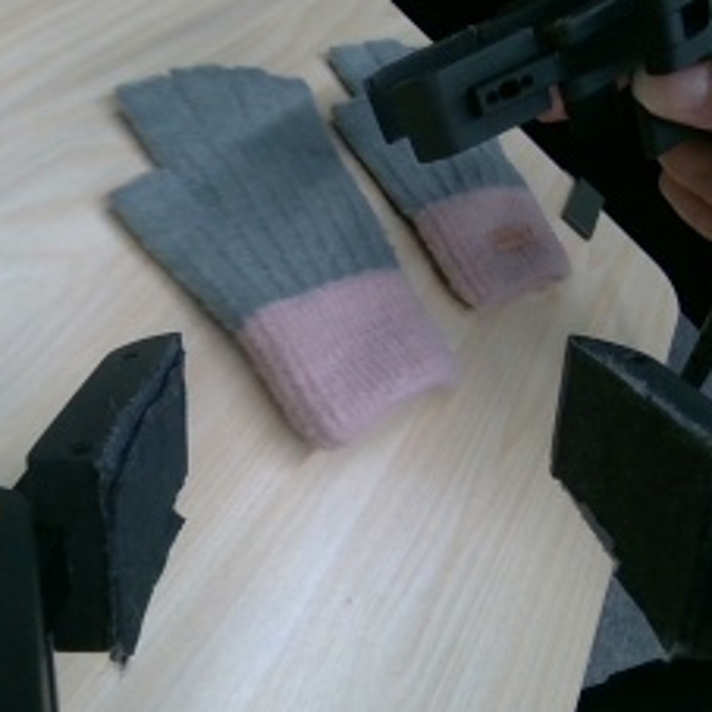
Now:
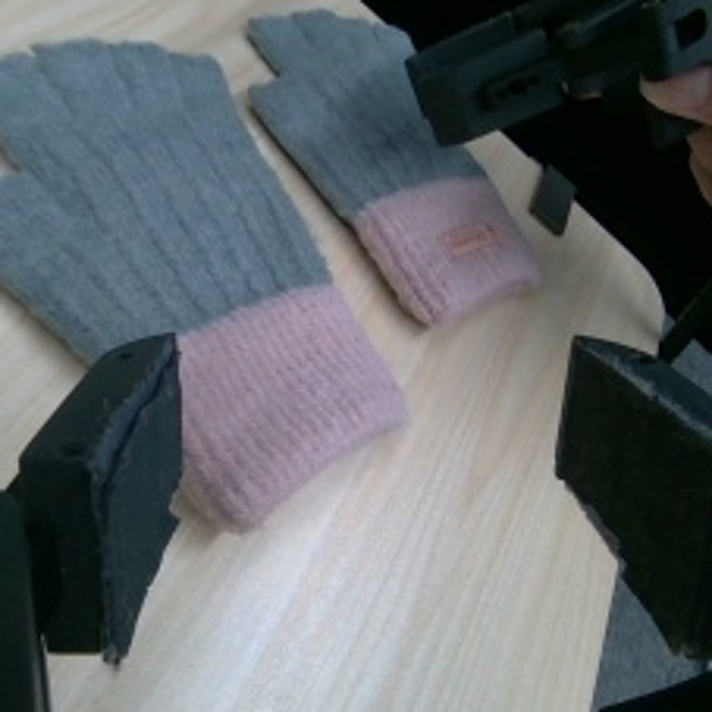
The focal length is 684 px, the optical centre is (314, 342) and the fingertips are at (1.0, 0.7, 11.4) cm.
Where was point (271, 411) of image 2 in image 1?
[354, 360]
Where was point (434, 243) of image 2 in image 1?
[481, 239]
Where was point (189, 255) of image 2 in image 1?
[290, 239]
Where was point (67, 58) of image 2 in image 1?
[195, 79]
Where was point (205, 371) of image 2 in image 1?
[306, 327]
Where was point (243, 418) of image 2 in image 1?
[334, 364]
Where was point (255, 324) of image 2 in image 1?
[341, 295]
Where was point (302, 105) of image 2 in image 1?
[374, 121]
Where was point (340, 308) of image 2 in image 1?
[405, 287]
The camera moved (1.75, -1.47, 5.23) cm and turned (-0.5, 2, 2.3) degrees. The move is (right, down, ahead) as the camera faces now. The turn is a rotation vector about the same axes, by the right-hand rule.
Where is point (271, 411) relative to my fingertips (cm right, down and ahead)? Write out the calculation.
In image 1: (354, 360)
Lens distortion: small
Without the rotation = (354, 360) rotated by (0.5, -2, -2.3) degrees = (331, 353)
Disparity in x = 331 - 271 = 60 px
Pixels from centre = 331 - 314 = 17 px
Depth = (focal length * move right - pixels from centre * move ahead) / disparity = (684 * 1.75 - 17 * 5.23) / 60 = (1197 - 88.91) / 60 = 1108.09 / 60 = 18.5 cm
Right of the camera = (x - centre x) * depth / focal length = (271 - 314) * 18.5 / 684 = -1.2 cm
Down from the camera = (y - centre y) * depth / focal length = (411 - 342) * 18.5 / 684 = 1.9 cm
From the fingertips = (right, down, depth) - fingertips = (-1.2, 1.9, 18.5) - (1.0, 0.7, 11.4) = (-2.2, 1.2, 7.1) cm
Between the fingers? no
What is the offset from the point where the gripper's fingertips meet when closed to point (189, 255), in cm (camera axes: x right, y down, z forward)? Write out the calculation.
In image 1: (290, 239)
Lens distortion: small
Without the rotation = (290, 239) rotated by (0.5, -2, -2.3) degrees = (262, 234)
Disparity in x = 262 - 189 = 73 px
Pixels from centre = 262 - 314 = -52 px
Depth = (focal length * move right - pixels from centre * move ahead) / disparity = (684 * 1.75 - (-52) * 5.23) / 73 = (1197 - (-271.96)) / 73 = 1468.96 / 73 = 20.1 cm
Right of the camera = (x - centre x) * depth / focal length = (189 - 314) * 20.1 / 684 = -3.7 cm
Down from the camera = (y - centre y) * depth / focal length = (255 - 342) * 20.1 / 684 = -2.6 cm
From the fingertips = (right, down, depth) - fingertips = (-3.7, -2.6, 20.1) - (1.0, 0.7, 11.4) = (-4.7, -3.3, 8.7) cm
Between the fingers? no
